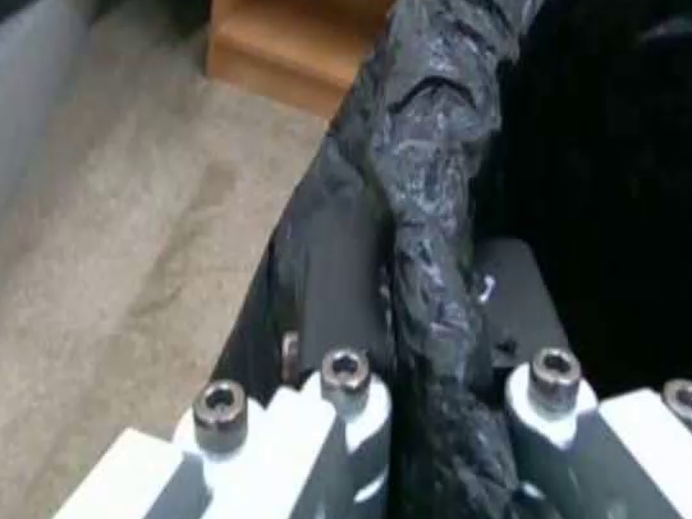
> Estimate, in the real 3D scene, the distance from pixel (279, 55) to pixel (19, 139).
Approximately 44.1 centimeters.
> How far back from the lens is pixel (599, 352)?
Around 25.9 centimeters.
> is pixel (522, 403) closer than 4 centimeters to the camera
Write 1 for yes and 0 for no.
0
